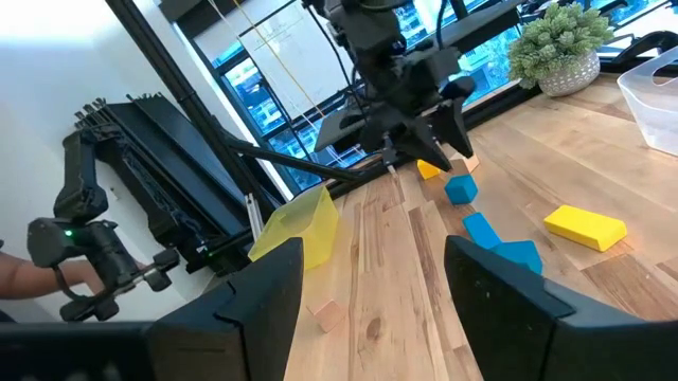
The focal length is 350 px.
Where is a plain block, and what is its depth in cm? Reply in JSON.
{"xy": [483, 236], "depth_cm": 37.3}
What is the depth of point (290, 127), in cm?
356.8
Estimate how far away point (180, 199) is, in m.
2.809
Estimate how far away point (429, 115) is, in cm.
42.9
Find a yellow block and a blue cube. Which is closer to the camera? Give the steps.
Yellow block: pixel (596, 231), depth ≈ 29.8 cm
Blue cube: pixel (460, 188), depth ≈ 46.9 cm
Compare the depths: 29.8 < 46.9
Closer: yellow block
